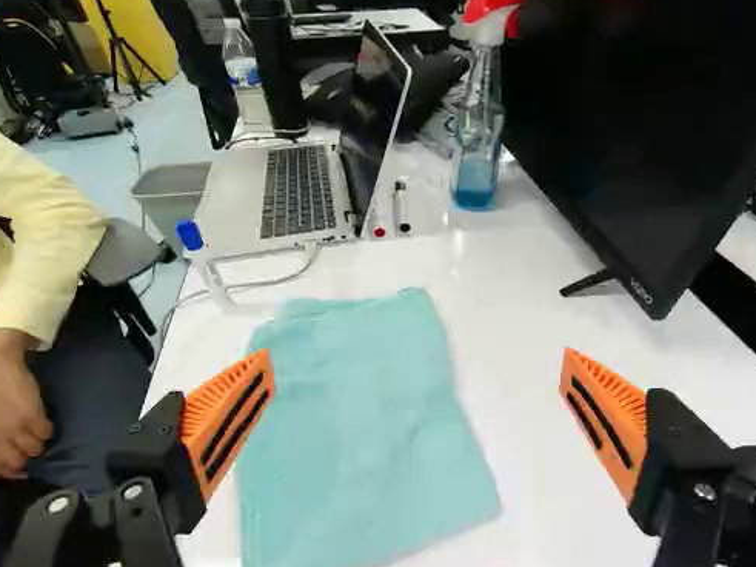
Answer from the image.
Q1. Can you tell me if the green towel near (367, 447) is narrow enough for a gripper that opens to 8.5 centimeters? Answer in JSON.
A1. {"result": false}

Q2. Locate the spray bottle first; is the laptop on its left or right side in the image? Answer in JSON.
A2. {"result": "left"}

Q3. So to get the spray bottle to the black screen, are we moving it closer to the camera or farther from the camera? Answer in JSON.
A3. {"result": "closer"}

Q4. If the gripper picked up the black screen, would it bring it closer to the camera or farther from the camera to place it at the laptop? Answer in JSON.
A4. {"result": "farther"}

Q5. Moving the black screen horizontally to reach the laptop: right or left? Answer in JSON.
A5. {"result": "left"}

